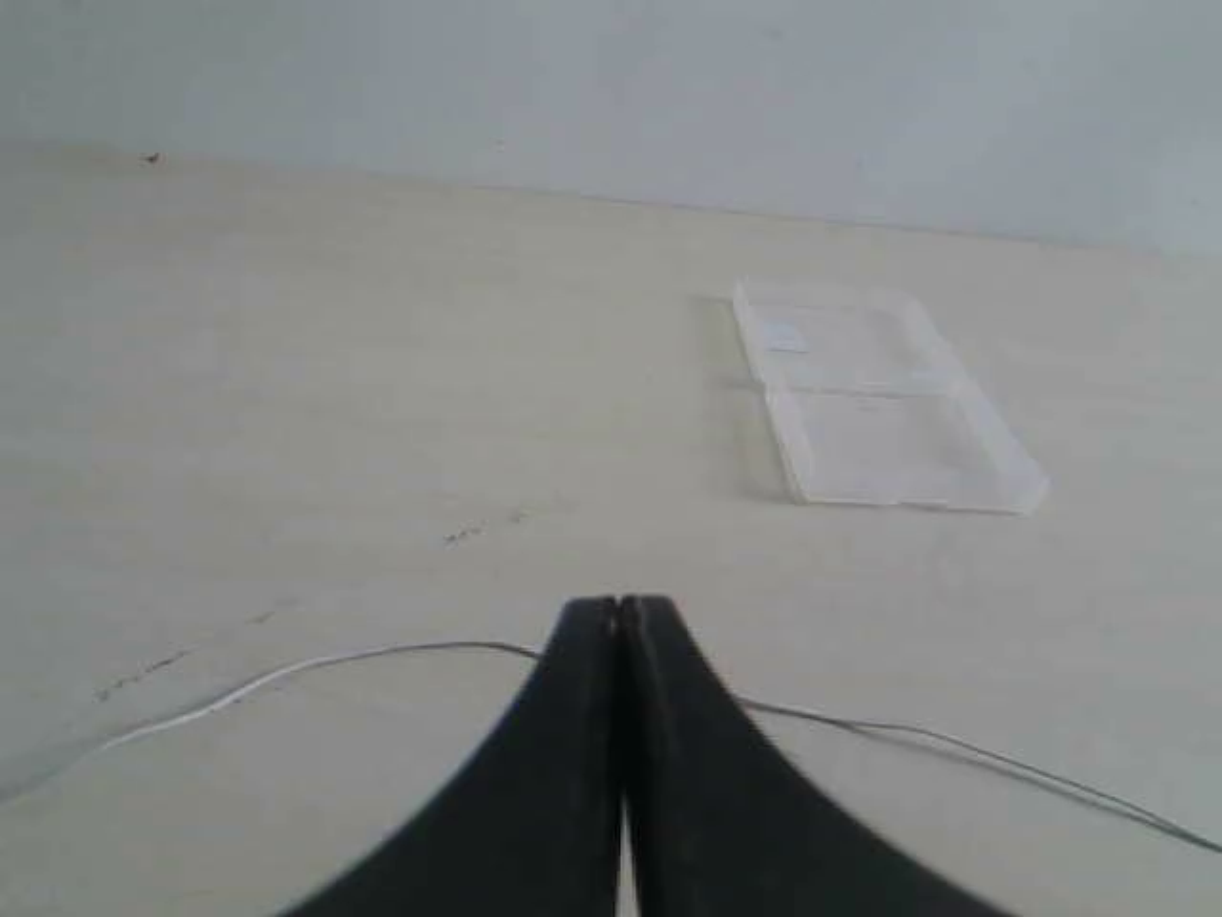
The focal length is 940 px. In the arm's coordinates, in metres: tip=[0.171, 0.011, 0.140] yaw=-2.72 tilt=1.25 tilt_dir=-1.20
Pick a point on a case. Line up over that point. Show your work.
Case: at (879, 396)
Spot straight below the gripper: below the picture
Gap right in the picture ~ 0.170 m
Gap up in the picture ~ 0.320 m
Picture right, in the arm's axes = (cos(yaw), sin(yaw)) = (cos(-2.72), sin(-2.72)) = (-0.912, -0.409)
Picture up, in the arm's axes = (-sin(yaw), cos(yaw)) = (0.409, -0.912)
Move = gap right * picture right + gap up * picture up = 0.170 * (-0.912, -0.409) + 0.320 * (0.409, -0.912) = (-0.024, -0.361) m
New position = tip + move = (0.171, 0.011) + (-0.024, -0.361) = (0.147, -0.350) m
Distance to move = sqrt((-0.024)**2 + (-0.361)**2) = 0.362 m
Lined up to begin with (within 0.02 m)? 0.362 >= 0.02, so no
